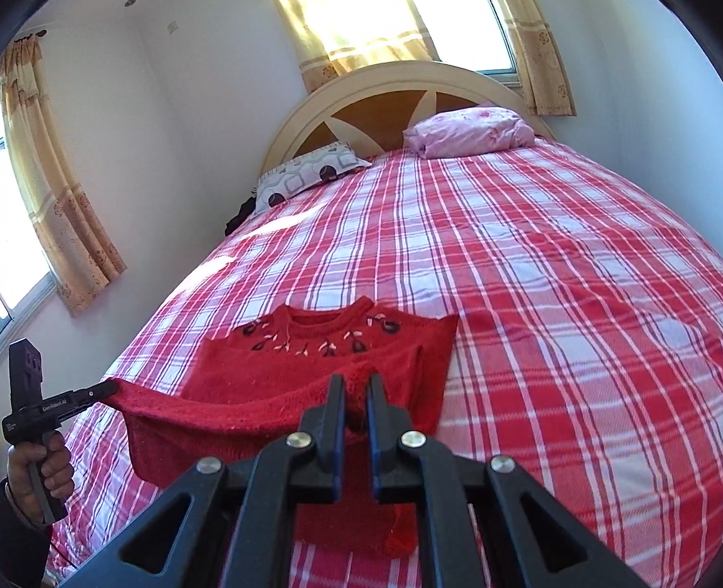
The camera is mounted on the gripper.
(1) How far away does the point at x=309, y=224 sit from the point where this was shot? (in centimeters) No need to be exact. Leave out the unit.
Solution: 88
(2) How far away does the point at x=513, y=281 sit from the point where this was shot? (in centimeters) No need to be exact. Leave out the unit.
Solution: 39
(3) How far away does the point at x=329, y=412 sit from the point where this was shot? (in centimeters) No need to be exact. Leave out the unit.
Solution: 9
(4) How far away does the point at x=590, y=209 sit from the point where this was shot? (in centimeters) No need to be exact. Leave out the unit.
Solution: 49
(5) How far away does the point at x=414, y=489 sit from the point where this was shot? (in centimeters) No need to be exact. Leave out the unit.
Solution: 6
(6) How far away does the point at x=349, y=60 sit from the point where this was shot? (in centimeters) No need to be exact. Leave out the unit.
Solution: 127
